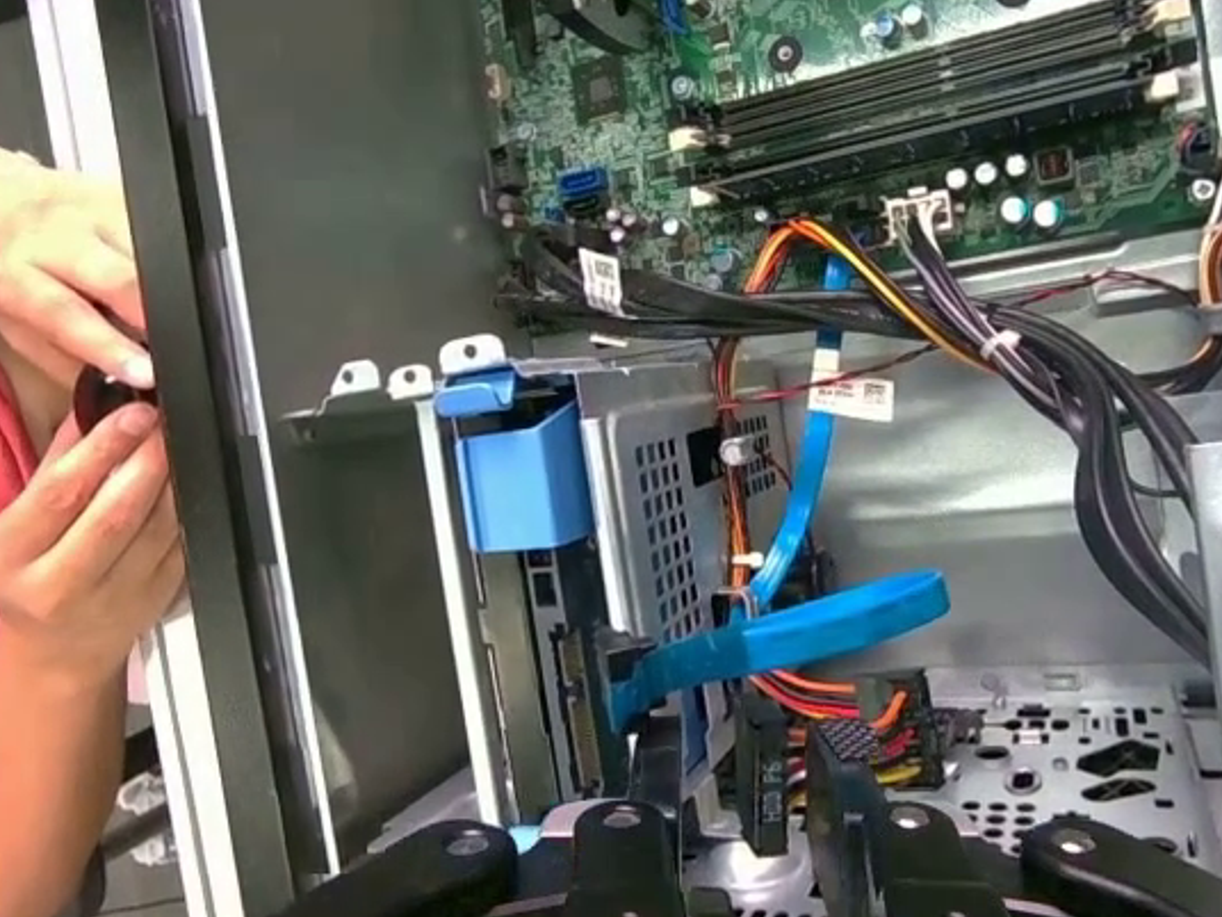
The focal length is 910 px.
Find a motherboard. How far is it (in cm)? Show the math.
Position in the image: (865, 44)
Edges: (489, 70), (1200, 70)
Size in pixels = 1200 - 489 = 711 px
True size ~ 24.5 cm
Distance = focal length * true size / size in pixels = 910 * 24.5 / 711 = 31.4 cm
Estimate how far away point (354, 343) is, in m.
0.264
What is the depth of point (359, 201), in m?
0.275
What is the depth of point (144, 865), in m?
1.593
